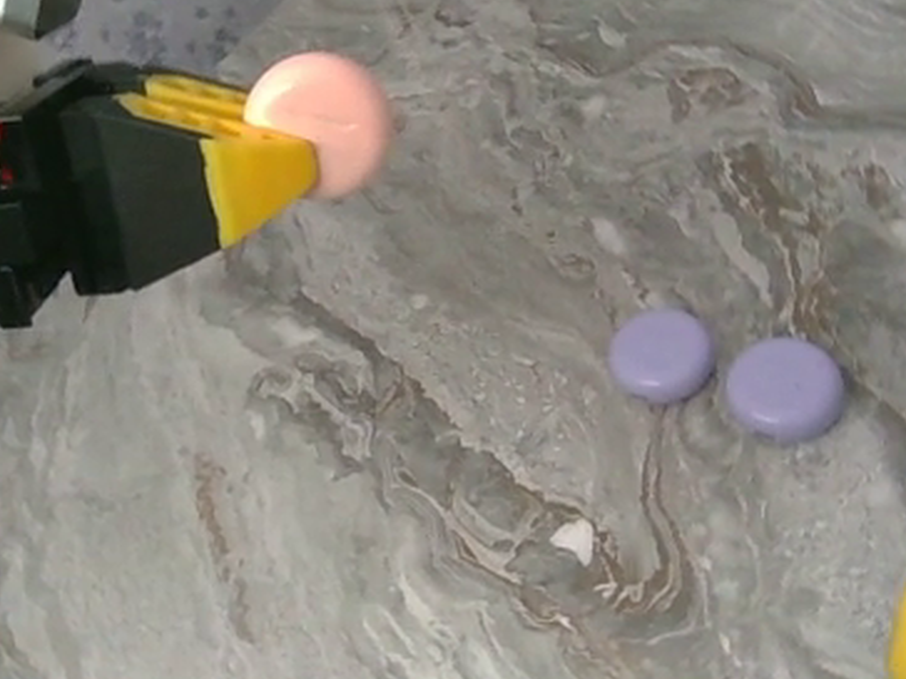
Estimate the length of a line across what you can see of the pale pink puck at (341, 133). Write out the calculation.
Actual size ≈ 4.7 cm
Edge pixels: (277, 64), (377, 172)
Size in pixels = √((377 - 277)² + (172 - 64)²) = 147 px
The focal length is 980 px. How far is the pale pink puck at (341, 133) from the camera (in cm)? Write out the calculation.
Distance from the camera = focal length × actual size / size in pixels = 980 × 4.7 / 147 = 31.3 cm
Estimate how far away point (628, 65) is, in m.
0.630
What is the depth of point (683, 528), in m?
0.418
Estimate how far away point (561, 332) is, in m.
0.511
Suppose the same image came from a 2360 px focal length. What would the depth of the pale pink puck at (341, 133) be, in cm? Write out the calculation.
Distance from the camera = focal length × actual size / size in pixels = 2360 × 4.7 / 147 = 75.5 cm
